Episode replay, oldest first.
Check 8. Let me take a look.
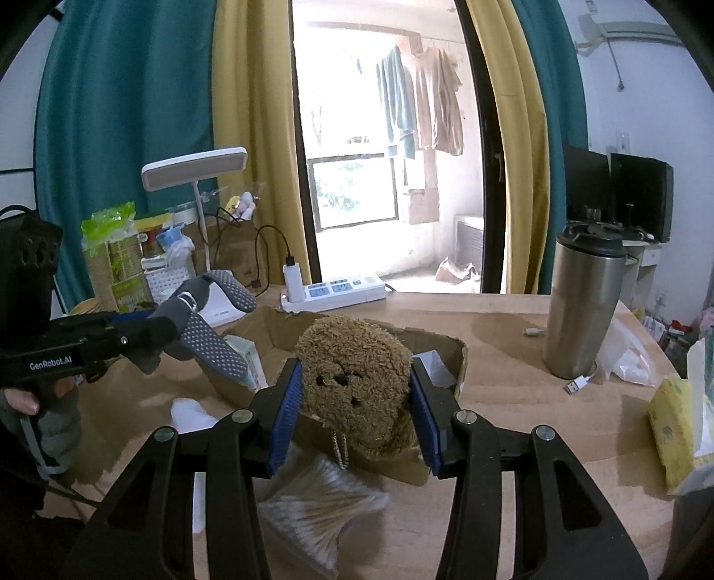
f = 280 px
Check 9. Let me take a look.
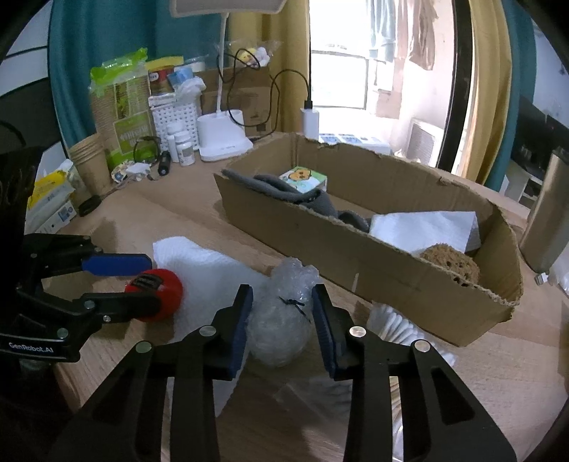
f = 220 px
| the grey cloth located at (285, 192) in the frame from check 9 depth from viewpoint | 14.1 centimetres |
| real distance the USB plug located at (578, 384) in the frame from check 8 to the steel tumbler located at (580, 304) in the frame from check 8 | 9.4 centimetres |
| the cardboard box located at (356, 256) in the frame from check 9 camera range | 12.9 centimetres |
